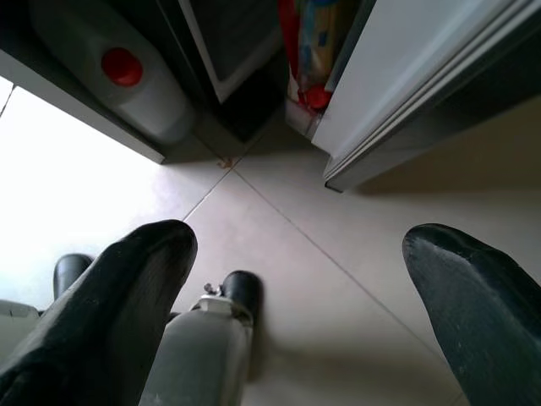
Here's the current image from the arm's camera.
Q1. Tell which is farther away: the point at 65,173 or the point at 114,25.
A1. the point at 65,173

Q2. the camera and the jug at 111,71 more than 80 centimeters apart? (Y/N)
A2. N

Q3. Which one's further back, the point at 208,75 or the point at 73,266?
A3. the point at 73,266

Q4. I need to know which of the point at 397,44 and the point at 110,109 is farther from the camera.
A4. the point at 110,109

Q5. Distance between the point at 509,326 and the jug at 111,71 please
Use cm.
A5. 45.7 centimeters

